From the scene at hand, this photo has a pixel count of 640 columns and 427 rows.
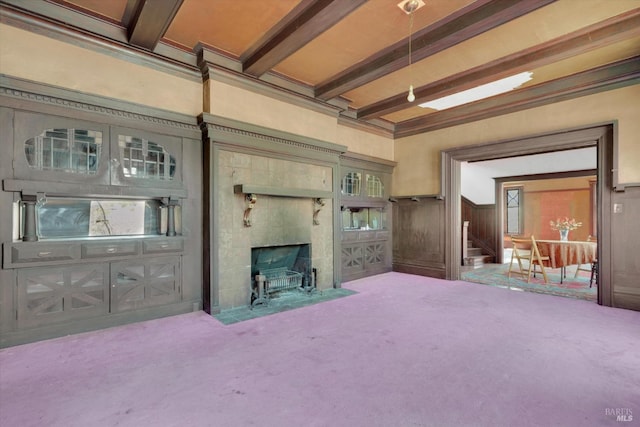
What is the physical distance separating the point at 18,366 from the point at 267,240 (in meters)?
2.77

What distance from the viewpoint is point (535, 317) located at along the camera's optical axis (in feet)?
12.5

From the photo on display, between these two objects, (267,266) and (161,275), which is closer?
(161,275)

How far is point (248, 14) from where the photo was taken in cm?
317

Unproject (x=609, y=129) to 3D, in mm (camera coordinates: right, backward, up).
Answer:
(4219, -4375, 1224)

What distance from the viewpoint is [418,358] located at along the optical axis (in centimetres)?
270

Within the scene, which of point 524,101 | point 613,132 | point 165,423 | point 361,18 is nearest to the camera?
point 165,423

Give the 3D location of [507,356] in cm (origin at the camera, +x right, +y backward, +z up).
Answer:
(172, -276, -131)

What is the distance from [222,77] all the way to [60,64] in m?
1.69

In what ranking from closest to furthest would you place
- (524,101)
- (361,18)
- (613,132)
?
1. (361,18)
2. (613,132)
3. (524,101)

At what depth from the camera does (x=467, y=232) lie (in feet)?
29.2

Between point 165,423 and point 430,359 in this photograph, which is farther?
point 430,359

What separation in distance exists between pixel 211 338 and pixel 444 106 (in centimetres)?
551

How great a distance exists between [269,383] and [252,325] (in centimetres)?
130

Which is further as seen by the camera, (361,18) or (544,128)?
(544,128)

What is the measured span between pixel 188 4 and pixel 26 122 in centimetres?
200

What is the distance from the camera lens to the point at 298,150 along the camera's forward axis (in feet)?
15.9

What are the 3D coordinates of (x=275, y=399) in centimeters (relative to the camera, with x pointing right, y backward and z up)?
(-31, -211, -131)

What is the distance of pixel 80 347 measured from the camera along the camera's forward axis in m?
2.90

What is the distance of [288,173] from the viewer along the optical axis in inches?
187

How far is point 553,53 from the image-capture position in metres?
3.71

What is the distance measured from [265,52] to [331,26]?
95cm

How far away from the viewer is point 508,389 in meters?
2.23
